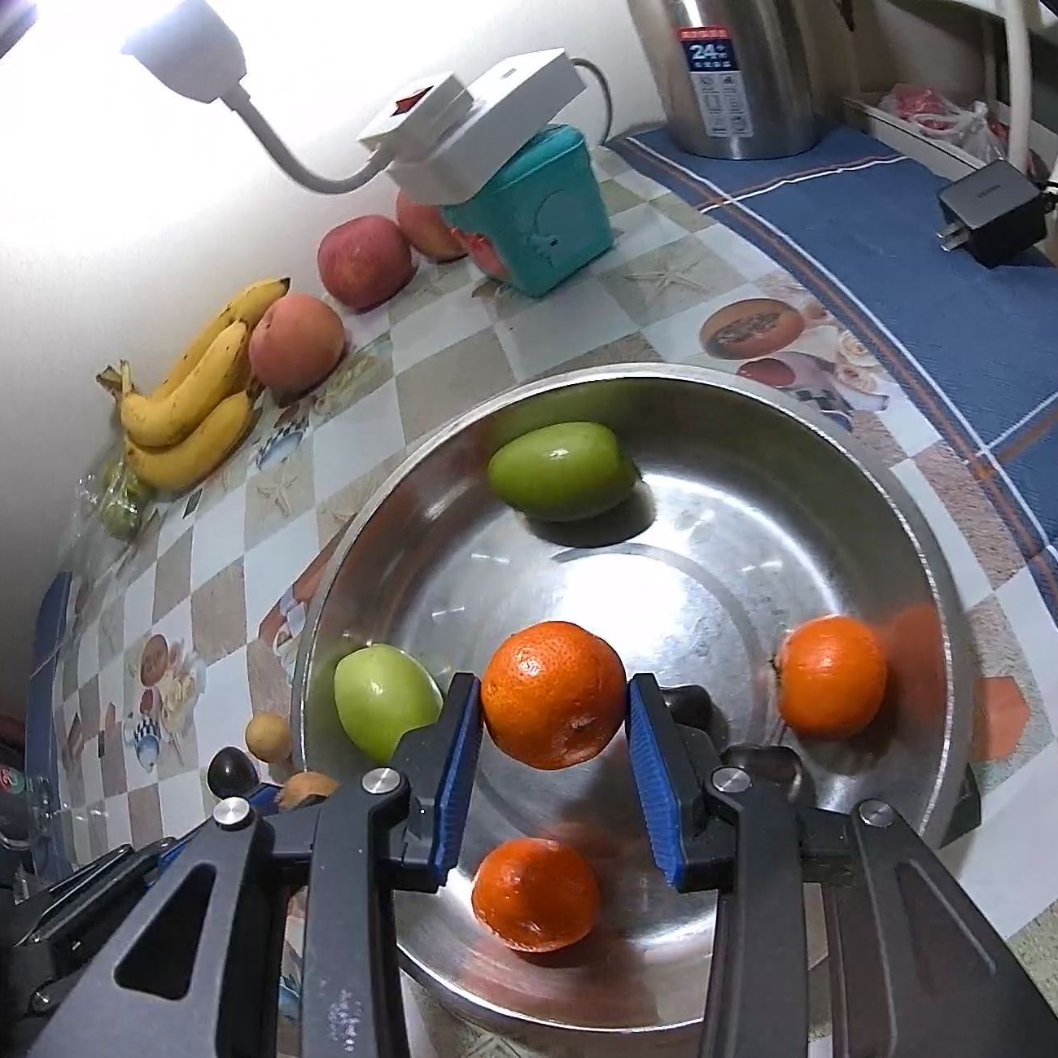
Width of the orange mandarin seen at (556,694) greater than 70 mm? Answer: No
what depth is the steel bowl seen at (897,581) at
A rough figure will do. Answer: The steel bowl seen at (897,581) sits about 12 cm away.
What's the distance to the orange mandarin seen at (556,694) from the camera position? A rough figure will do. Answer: 11 cm from the camera.
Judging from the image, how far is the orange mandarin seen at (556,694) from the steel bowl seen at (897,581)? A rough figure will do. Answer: I'd say 11 cm.
